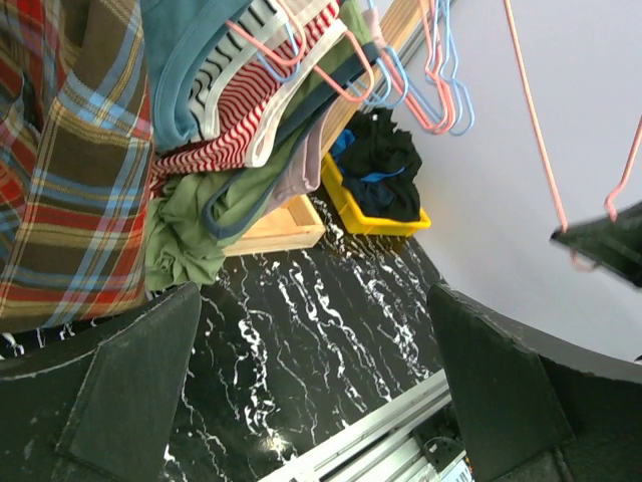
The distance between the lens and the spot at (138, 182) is 306 mm.
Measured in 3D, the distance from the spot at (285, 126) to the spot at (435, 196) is 642 mm.
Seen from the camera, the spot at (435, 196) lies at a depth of 989 mm.
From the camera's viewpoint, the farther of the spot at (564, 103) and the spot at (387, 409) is the spot at (564, 103).
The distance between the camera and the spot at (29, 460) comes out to 65 mm.
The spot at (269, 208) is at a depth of 570 mm.
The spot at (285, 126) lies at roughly 437 mm from the camera.
